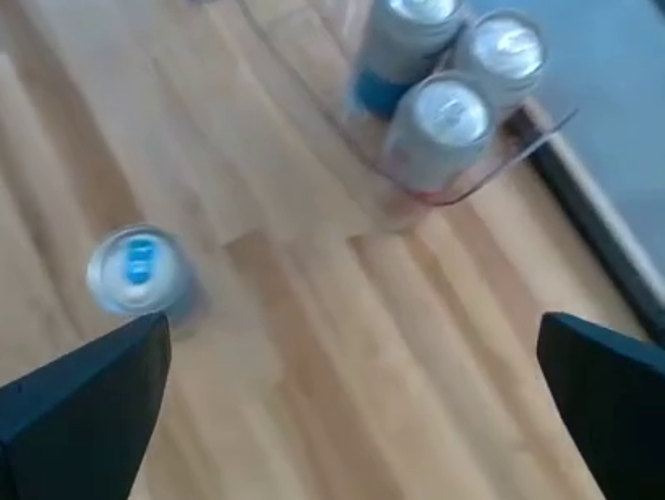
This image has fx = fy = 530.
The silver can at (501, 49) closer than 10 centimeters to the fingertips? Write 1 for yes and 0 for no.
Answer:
0
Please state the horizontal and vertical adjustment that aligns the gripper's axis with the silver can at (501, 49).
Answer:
11.7 centimeters right, 5.5 centimeters up
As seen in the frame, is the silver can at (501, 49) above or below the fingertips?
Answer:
above
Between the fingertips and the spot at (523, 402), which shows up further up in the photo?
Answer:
the fingertips
